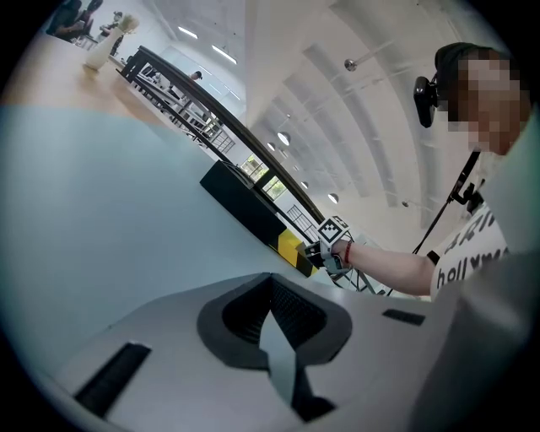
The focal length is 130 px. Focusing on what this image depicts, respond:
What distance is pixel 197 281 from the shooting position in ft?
0.43

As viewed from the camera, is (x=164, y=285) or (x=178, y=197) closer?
(x=164, y=285)

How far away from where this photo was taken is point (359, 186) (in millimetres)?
4421

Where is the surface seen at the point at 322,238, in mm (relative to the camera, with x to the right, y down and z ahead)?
(152, 74, 345)

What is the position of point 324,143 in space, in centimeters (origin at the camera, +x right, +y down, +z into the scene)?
(206.5, -259.0, 422.6)

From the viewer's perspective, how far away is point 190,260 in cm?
14.4

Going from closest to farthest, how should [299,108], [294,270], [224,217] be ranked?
[224,217] < [294,270] < [299,108]

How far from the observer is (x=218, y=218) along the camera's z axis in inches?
10.69

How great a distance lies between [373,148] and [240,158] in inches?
225.02

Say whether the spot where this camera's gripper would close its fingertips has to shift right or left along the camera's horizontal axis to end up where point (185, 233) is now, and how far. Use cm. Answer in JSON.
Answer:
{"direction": "left", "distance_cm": 13.4}

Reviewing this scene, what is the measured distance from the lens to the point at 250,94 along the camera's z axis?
286.1 centimetres

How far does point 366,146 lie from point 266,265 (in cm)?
435.3

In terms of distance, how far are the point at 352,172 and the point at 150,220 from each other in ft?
17.99

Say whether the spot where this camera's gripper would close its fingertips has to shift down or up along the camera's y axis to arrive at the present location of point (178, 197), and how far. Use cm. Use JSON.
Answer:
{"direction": "up", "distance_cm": 8.3}

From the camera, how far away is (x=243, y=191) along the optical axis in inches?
12.41

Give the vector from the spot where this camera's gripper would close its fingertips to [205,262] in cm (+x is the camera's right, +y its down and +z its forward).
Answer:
(-9.8, 1.8, 5.2)

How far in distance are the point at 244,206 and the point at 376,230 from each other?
223.71 inches

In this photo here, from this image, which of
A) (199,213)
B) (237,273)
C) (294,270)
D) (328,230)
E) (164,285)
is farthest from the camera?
(294,270)

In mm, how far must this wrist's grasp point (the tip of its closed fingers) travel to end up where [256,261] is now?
165

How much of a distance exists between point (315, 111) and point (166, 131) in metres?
4.54

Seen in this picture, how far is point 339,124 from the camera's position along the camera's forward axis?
3053 mm

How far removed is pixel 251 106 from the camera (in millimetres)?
3693

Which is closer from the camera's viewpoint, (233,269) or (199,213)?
(233,269)

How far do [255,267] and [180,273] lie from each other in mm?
151

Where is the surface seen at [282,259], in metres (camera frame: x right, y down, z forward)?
(0.040, 0.144, 0.377)

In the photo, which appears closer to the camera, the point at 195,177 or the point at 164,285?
the point at 164,285

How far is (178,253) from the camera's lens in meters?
0.14
